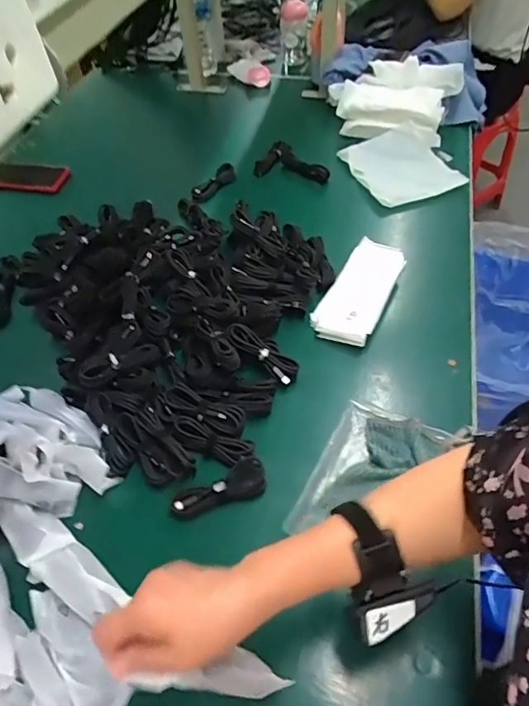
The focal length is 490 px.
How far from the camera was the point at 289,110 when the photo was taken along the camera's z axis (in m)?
1.132

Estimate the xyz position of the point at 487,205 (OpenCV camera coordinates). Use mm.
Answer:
(977, -647, 2138)

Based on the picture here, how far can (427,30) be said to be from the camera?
1062 mm

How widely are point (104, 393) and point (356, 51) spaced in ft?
2.913

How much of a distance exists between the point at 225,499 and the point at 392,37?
1055mm

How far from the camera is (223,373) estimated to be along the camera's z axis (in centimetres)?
65.8

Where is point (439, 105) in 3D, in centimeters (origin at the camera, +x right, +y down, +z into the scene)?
(34.5, -48.8, 96.1)

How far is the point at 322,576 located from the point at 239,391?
1.033 feet

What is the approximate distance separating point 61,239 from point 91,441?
399 mm

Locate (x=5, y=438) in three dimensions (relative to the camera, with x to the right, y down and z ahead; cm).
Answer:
(-31.0, 10.2, 58.3)

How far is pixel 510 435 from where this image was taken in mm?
334

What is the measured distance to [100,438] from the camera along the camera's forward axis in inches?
23.99

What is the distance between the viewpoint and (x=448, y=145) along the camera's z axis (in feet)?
3.236

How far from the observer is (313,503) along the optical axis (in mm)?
545

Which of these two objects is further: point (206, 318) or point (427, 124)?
point (427, 124)

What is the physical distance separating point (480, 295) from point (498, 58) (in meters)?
0.695

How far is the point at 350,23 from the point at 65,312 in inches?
41.65

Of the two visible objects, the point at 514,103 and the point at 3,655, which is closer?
the point at 3,655

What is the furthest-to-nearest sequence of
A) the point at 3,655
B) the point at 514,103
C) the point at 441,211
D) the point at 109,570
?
the point at 514,103 → the point at 441,211 → the point at 109,570 → the point at 3,655

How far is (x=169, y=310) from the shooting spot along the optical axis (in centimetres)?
70.8

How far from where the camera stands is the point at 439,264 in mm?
822

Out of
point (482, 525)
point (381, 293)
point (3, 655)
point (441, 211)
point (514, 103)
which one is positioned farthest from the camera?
point (514, 103)

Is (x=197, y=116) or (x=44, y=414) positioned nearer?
(x=44, y=414)
